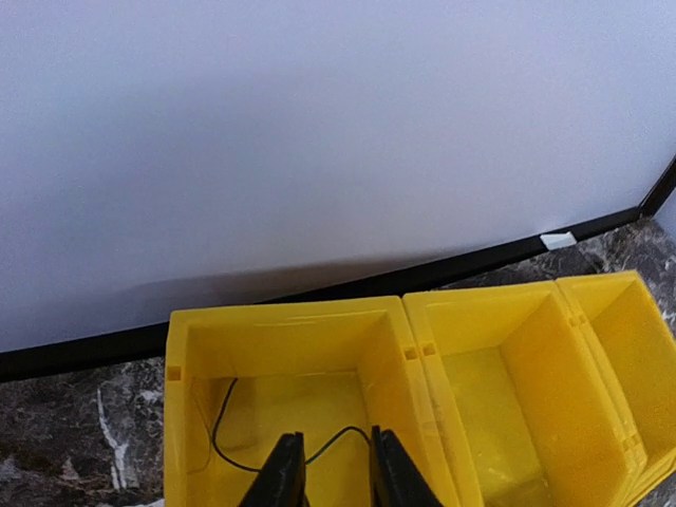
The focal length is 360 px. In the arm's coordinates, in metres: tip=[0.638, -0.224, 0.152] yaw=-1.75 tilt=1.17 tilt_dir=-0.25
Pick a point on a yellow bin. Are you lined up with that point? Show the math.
Yellow bin: pixel (320, 369)
Where the gripper would land if lowered straight down: (305, 488)
Error right in the image ≈ 0.007 m
Error up in the image ≈ 0.077 m
Image right, in the arm's axes = (cos(yaw), sin(yaw)) = (cos(-1.75), sin(-1.75)) = (-0.178, -0.984)
Image up, in the arm's axes = (-sin(yaw), cos(yaw)) = (0.984, -0.178)
Move = error right × image right + error up × image up = 0.007 × (-0.178, -0.984) + 0.077 × (0.984, -0.178) = (0.075, -0.021) m
Target = tip + move = (0.638, -0.224) + (0.075, -0.021) = (0.713, -0.245) m
Length of the move = √(0.075² + (-0.021)²) = 0.078 m
Lined up (within 0.02 m)? 0.078 ≥ 0.02, so no
